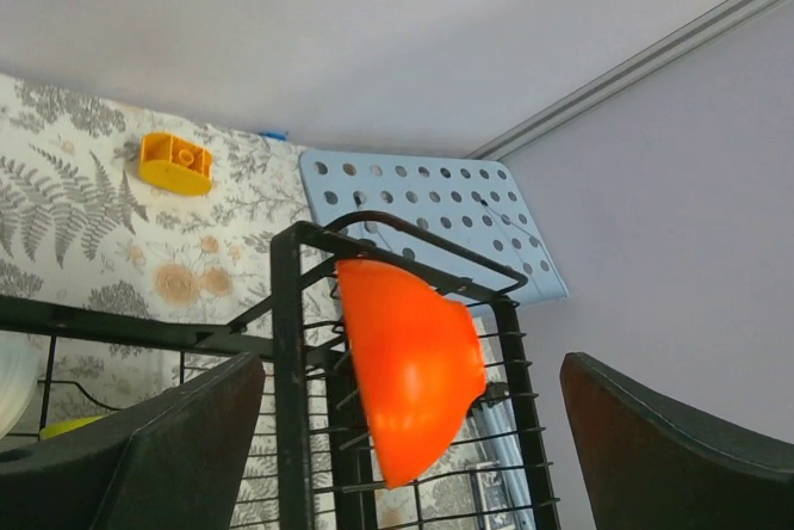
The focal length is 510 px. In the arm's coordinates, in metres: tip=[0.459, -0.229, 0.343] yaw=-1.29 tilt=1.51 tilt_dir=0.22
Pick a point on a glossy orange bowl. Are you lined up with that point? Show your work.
Glossy orange bowl: pixel (410, 328)
Going straight down, the gripper lands at: (36, 510)
Offset right in the image ~ 0.039 m
Offset up in the image ~ 0.042 m
Image right, in the arm's axes = (cos(yaw), sin(yaw)) = (cos(-1.29), sin(-1.29)) = (0.277, -0.961)
Image up, in the arm's axes = (-sin(yaw), cos(yaw)) = (0.961, 0.277)
Move = offset right * image right + offset up * image up = 0.039 * (0.277, -0.961) + 0.042 * (0.961, 0.277) = (0.051, -0.026) m
Goal = tip + move = (0.459, -0.229) + (0.051, -0.026) = (0.510, -0.255) m
Distance to move = sqrt(0.051**2 + (-0.026)**2) = 0.057 m
Lined up (within 0.02 m)? 0.057 >= 0.02, so no
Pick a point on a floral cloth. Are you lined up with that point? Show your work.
Floral cloth: pixel (45, 227)
Going straight down, the gripper lands at: (36, 510)
Offset right in the image ~ -0.070 m
Offset up in the image ~ 0.190 m
Image right, in the arm's axes = (cos(yaw), sin(yaw)) = (cos(-1.29), sin(-1.29)) = (0.277, -0.961)
Image up, in the arm's axes = (-sin(yaw), cos(yaw)) = (0.961, 0.277)
Move = offset right * image right + offset up * image up = -0.070 * (0.277, -0.961) + 0.190 * (0.961, 0.277) = (0.163, 0.120) m
Goal = tip + move = (0.459, -0.229) + (0.163, 0.120) = (0.622, -0.109) m
Distance to move = sqrt(0.163**2 + 0.120**2) = 0.202 m
Lined up (within 0.02 m)? 0.202 >= 0.02, so no
